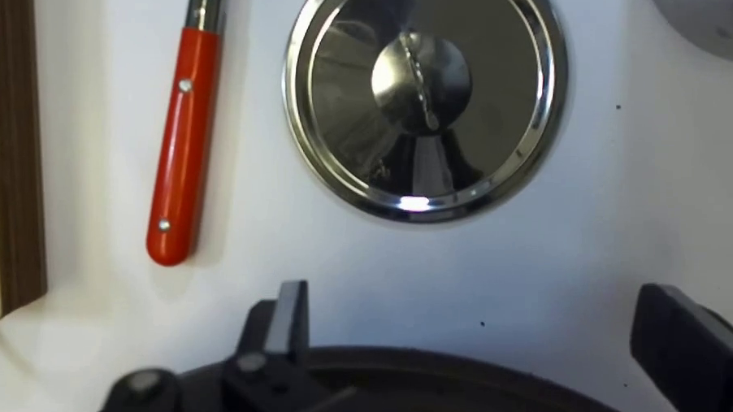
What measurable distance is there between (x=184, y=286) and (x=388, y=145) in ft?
0.321

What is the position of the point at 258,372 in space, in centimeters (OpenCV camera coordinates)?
(-2.0, 3.1, 10.9)

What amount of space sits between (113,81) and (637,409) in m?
0.237

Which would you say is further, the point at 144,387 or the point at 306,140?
the point at 306,140

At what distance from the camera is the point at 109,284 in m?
0.237

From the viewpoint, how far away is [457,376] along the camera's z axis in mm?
171

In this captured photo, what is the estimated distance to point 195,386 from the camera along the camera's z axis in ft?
0.369

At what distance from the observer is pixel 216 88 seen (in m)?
0.222

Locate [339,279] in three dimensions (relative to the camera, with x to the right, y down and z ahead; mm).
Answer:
(-11, 28, 228)

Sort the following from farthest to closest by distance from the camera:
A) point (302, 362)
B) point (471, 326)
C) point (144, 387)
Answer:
point (471, 326) → point (302, 362) → point (144, 387)

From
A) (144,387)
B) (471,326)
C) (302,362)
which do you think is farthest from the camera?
(471,326)

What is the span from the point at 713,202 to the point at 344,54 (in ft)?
0.464

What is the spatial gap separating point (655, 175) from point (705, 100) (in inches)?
1.17

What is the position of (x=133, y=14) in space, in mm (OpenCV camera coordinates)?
(-86, -71, 224)

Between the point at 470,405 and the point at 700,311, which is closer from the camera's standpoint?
the point at 700,311

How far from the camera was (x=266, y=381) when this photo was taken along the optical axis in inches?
4.24

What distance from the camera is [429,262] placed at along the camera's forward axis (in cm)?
22.5

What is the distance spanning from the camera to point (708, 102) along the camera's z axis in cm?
21.1

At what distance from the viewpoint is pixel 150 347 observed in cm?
23.8

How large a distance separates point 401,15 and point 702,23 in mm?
97

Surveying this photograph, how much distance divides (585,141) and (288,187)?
0.109m

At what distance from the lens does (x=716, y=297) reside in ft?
0.723

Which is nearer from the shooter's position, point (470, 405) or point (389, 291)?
point (470, 405)
